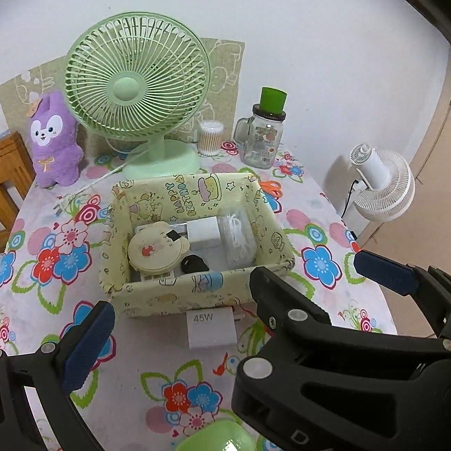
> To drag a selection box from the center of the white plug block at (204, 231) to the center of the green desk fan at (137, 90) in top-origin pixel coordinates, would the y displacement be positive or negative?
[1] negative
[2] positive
[1] negative
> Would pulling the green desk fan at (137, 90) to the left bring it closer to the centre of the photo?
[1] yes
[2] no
[2] no
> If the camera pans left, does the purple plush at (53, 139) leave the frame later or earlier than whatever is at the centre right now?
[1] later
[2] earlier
[1] later
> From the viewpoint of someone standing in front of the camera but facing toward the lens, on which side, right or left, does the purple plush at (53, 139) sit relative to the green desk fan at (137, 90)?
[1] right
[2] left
[1] right
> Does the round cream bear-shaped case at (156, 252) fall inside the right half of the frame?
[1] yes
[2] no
[2] no
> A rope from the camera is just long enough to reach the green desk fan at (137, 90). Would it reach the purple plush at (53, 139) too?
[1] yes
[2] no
[2] no
